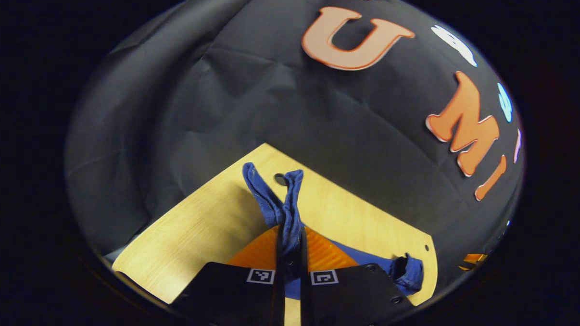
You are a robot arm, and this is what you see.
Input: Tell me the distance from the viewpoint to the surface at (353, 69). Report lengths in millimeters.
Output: 232
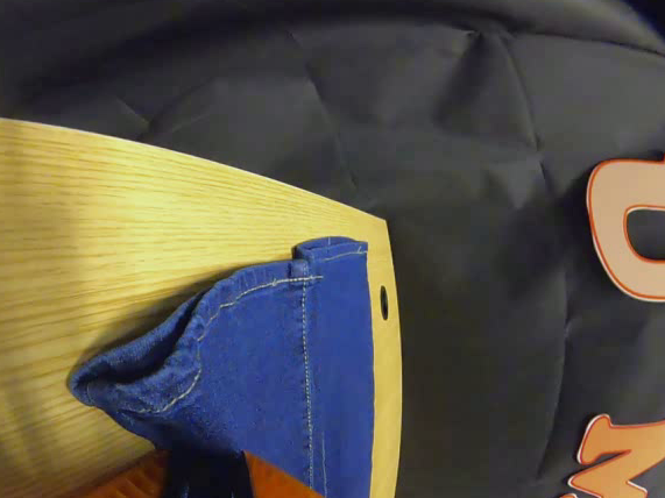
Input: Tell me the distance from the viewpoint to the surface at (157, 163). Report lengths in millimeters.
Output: 154
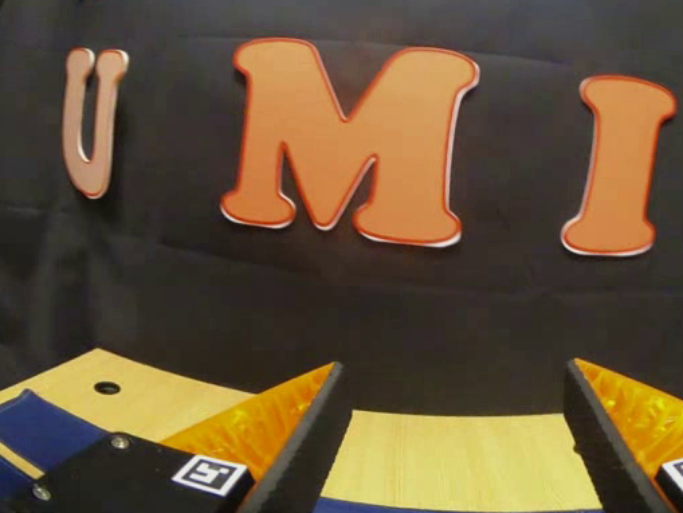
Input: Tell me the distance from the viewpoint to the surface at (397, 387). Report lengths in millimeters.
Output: 719
